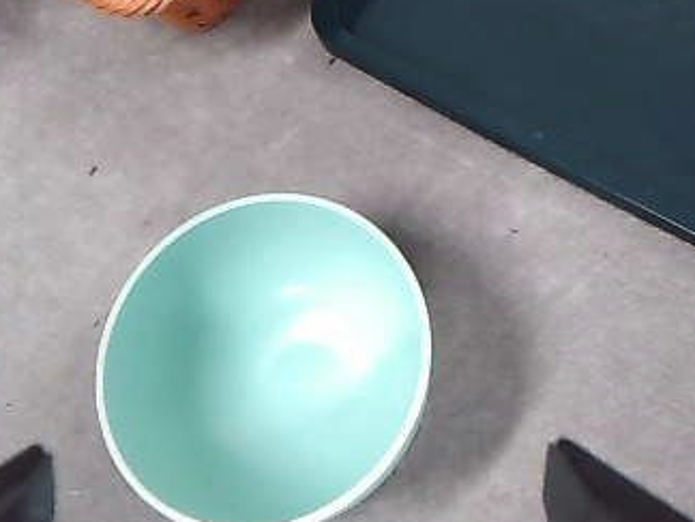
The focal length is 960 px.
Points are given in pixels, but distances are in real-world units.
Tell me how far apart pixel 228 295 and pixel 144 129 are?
0.116m

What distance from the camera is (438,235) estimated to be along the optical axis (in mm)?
388

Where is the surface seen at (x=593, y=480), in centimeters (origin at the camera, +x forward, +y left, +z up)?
(11.0, -2.7, -2.4)

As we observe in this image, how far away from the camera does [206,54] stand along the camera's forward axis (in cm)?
45.5

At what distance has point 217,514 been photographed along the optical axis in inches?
12.96

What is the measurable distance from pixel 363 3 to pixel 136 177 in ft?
0.428

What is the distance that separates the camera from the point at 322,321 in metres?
0.382

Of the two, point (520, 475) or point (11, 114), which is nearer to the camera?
point (520, 475)

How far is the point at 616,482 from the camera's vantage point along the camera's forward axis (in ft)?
0.361

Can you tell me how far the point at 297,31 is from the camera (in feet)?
1.462

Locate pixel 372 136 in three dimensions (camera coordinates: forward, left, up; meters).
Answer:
(0.414, -0.011, 0.053)

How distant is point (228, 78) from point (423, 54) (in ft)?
0.305

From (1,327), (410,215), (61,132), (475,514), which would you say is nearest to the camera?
(475,514)

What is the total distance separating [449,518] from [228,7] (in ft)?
0.836

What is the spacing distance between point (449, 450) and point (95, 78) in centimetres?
25.3

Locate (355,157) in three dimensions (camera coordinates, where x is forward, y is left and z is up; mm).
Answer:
(412, -3, 44)

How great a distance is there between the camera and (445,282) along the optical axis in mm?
380

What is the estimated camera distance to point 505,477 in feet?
1.132

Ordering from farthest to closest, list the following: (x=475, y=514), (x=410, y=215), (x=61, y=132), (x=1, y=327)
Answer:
(x=61, y=132), (x=1, y=327), (x=410, y=215), (x=475, y=514)

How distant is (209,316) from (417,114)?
0.408ft

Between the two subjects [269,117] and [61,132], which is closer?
[269,117]

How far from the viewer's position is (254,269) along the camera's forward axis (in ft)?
1.216
